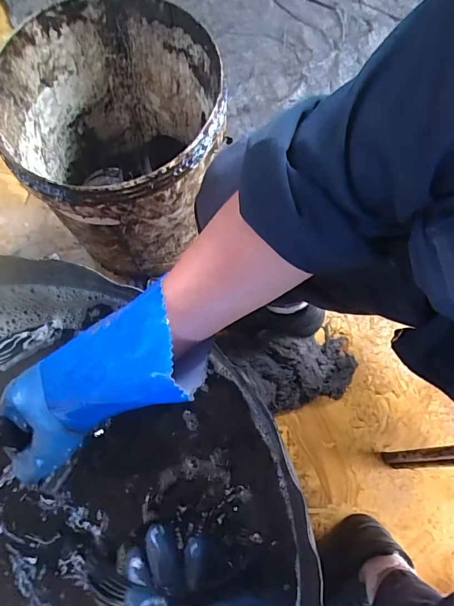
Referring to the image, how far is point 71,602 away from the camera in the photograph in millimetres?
371

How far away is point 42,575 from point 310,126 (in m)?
0.449

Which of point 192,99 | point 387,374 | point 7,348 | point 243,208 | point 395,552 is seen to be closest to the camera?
point 243,208

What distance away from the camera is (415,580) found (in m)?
0.488

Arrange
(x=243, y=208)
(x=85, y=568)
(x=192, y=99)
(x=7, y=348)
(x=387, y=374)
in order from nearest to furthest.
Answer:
(x=243, y=208)
(x=85, y=568)
(x=7, y=348)
(x=192, y=99)
(x=387, y=374)

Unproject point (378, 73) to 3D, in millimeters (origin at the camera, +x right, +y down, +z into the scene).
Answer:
(87, -132, 248)

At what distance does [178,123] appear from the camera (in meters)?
0.747

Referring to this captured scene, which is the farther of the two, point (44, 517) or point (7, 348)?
point (7, 348)

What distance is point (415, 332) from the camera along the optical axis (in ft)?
1.401

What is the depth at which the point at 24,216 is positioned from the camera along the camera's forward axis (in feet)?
2.677

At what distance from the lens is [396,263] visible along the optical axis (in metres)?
0.373

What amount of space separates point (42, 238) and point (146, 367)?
61.6 cm

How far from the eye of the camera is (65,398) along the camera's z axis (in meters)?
0.300

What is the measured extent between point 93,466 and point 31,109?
0.525 meters

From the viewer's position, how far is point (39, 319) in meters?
0.458

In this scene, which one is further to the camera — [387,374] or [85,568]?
[387,374]

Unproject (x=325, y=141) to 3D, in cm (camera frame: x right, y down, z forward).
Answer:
(6.1, -10.0, 26.4)

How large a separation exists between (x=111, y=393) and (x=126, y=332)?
0.145 ft

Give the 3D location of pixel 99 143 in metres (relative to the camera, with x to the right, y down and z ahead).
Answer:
(-0.237, -0.294, 0.774)

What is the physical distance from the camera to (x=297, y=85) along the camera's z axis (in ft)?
2.840

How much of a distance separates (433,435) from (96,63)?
829mm

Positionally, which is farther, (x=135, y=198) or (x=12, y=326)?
(x=135, y=198)

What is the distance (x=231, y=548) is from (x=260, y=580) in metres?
0.038
